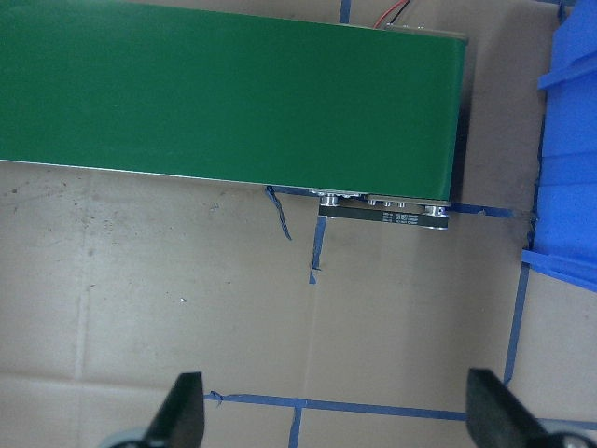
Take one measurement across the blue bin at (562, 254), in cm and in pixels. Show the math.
Real span ≈ 26.5 cm
Edges: (559, 27), (559, 278)
Span in the image = 278 - 27 = 251 px
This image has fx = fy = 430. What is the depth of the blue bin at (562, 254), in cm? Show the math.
Depth = focal length * real span / span in the image = 430 * 26.5 / 251 = 45.4 cm
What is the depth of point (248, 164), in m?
0.400
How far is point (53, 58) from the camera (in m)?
0.390
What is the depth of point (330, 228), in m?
0.478
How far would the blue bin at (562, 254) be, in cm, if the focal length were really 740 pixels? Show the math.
Depth = focal length * real span / span in the image = 740 * 26.5 / 251 = 78.1 cm
